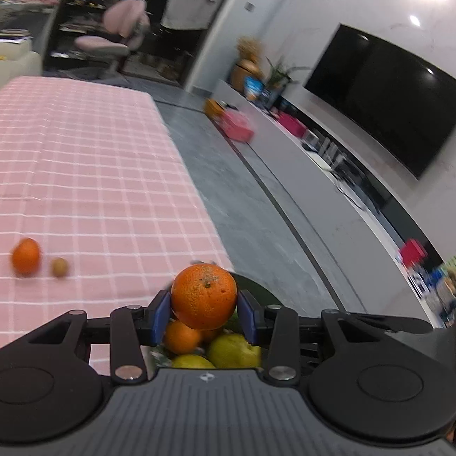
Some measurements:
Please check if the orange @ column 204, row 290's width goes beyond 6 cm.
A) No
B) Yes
A
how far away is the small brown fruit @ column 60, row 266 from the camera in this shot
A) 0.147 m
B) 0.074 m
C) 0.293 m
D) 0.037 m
C
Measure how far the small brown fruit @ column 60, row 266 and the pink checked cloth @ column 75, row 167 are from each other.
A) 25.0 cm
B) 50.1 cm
A
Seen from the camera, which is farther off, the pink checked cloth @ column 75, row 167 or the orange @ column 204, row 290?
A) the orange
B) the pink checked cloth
B
